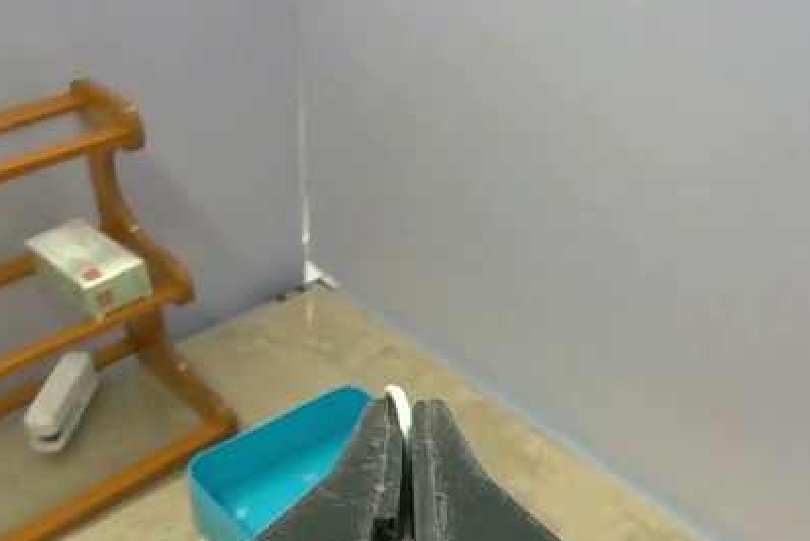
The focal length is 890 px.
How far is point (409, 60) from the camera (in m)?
0.820
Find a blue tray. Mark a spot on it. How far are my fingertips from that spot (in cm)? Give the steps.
Where the fingertips would meet: at (406, 415), depth: about 15.0 cm
Blue tray: at (258, 472), depth: about 79.2 cm
Forward = object depth - fingertip depth = 79.2 - 15.0 = 64.2 cm
Right of the fingertips: about -14.0 cm
Down from the fingertips: about 11.7 cm
Distance = sqrt(forward^2 + right^2 + down^2) = sqrt(64.2^2 + (-14.0)^2 + 11.7^2) = 66.7 cm
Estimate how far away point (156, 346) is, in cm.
88.6
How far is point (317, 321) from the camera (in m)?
1.005
